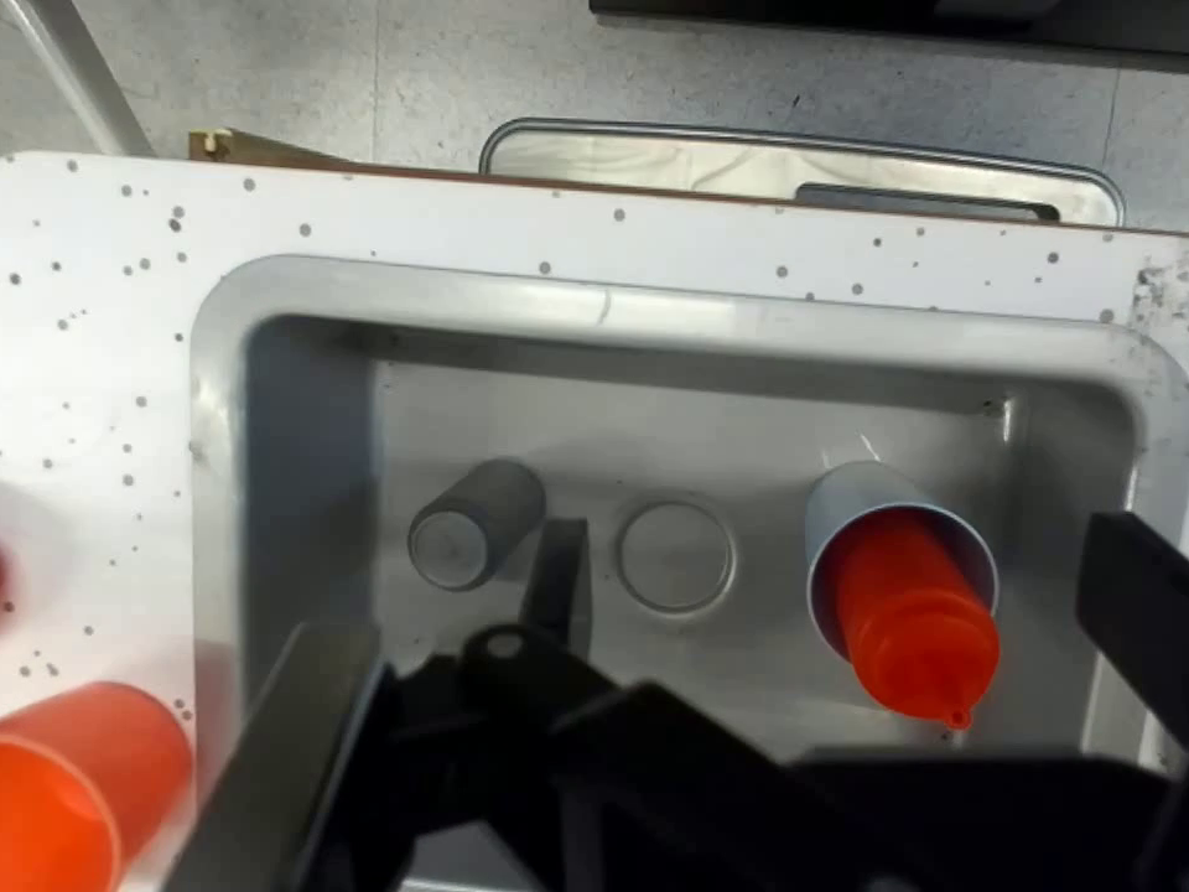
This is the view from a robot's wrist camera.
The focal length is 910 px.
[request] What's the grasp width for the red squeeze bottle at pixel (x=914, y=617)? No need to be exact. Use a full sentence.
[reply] To grasp the red squeeze bottle at pixel (x=914, y=617), the gripper must open about 0.03 metres.
